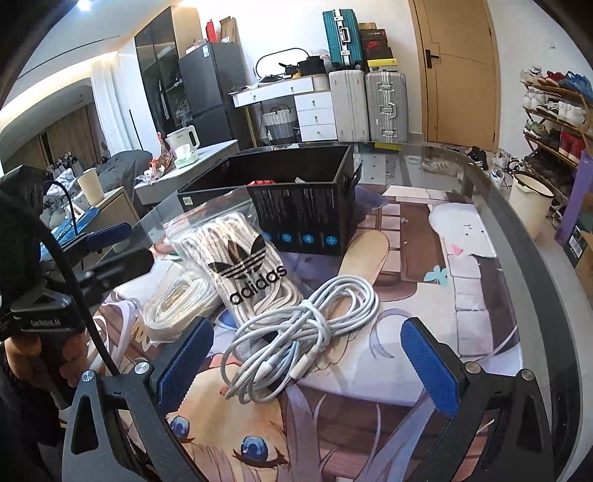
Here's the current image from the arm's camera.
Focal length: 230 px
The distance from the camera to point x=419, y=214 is 0.247 meters.
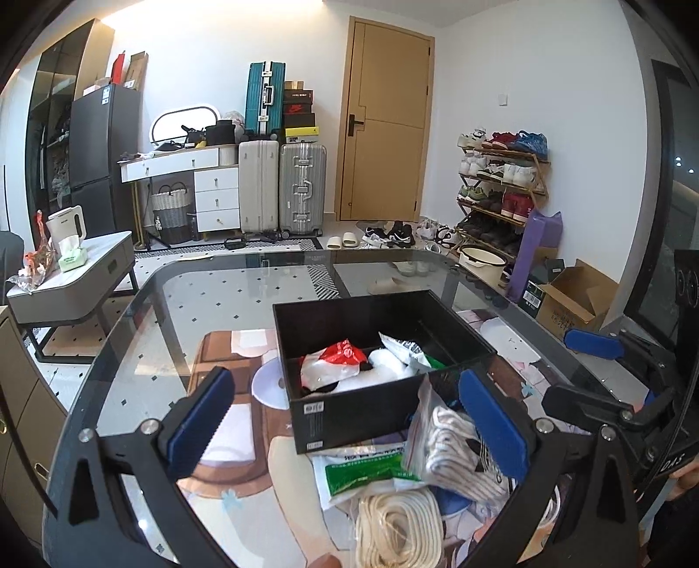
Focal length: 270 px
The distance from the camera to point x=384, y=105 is 2.102 meters.
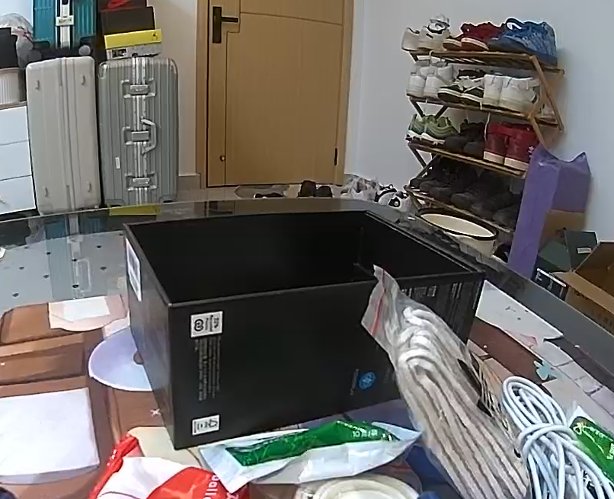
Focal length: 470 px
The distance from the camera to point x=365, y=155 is 2.792 meters.
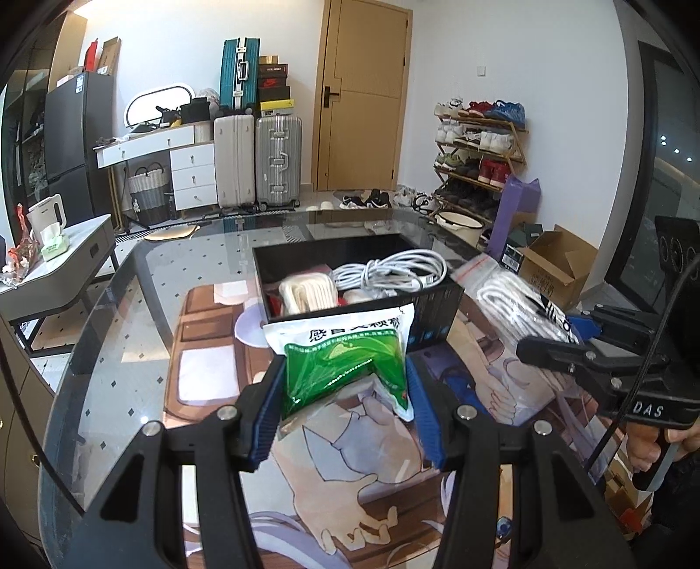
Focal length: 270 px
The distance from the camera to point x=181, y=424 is 0.161 meters.
